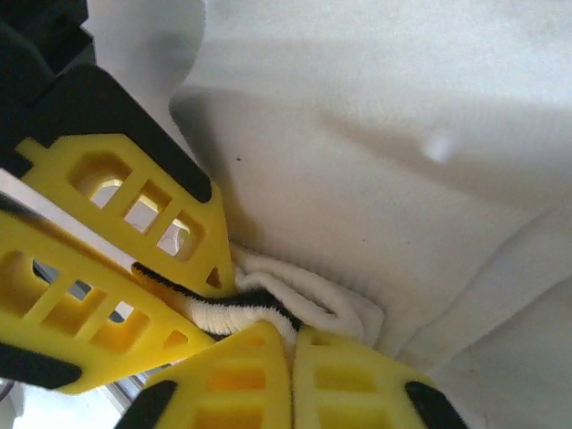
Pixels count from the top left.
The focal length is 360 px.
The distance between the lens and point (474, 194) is 0.071 meters.
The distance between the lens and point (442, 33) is 0.068 meters.
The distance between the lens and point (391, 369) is 0.068 meters.
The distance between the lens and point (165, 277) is 0.084 meters.
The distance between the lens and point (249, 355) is 0.073 meters.
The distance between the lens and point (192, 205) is 0.087 meters.
